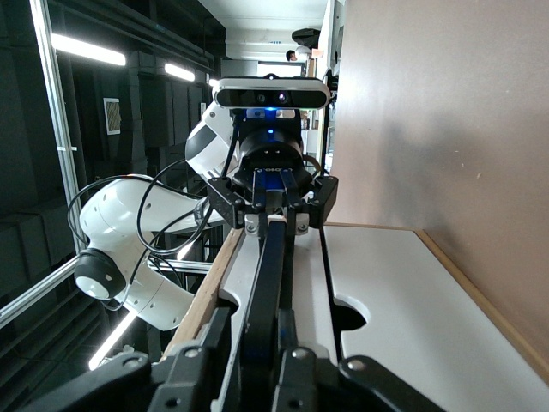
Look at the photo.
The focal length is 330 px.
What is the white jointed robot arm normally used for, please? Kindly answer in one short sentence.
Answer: It is normally used to move and handle objects automatically.
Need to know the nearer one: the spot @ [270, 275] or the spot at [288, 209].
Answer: the spot @ [270, 275]
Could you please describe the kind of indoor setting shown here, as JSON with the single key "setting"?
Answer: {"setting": "robotics lab or workshop"}
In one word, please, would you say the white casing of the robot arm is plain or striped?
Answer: Plain
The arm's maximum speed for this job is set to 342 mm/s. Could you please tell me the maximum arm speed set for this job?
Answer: 342 mm/s
